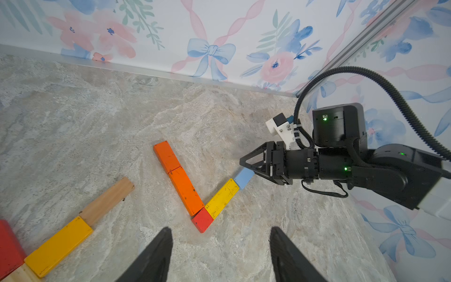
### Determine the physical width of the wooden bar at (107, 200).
Roughly 2.7 centimeters.

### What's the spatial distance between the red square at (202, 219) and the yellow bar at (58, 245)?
Roughly 19.8 centimeters in a straight line.

